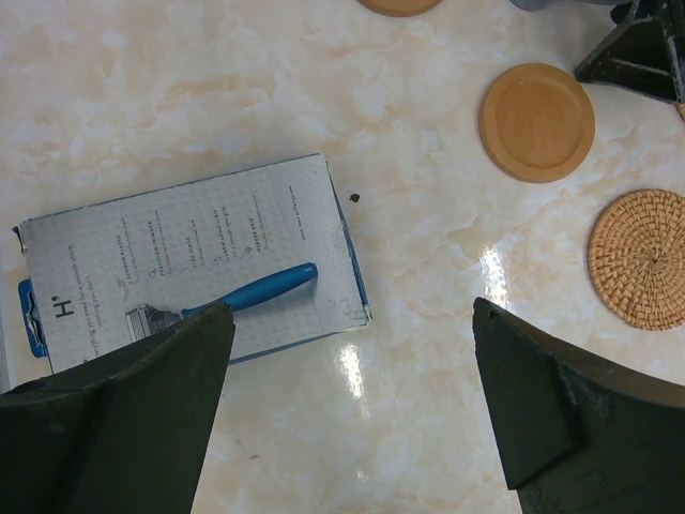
**What does the round wooden coaster at (536, 123) measure across in cm? Just the number.**
9.0

